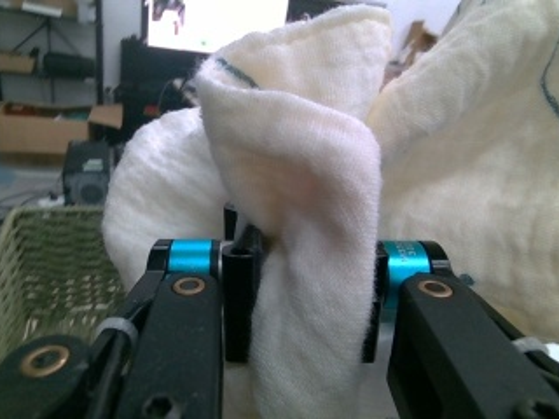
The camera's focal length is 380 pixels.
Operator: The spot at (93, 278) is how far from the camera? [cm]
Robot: approximately 34.7cm
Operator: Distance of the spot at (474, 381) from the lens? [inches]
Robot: approximately 2.1in
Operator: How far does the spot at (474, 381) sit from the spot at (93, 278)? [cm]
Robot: approximately 36.0cm
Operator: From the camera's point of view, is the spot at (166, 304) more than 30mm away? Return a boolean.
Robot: true
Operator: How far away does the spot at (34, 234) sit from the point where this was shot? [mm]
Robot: approximately 308mm
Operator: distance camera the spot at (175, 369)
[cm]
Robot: approximately 5.2cm
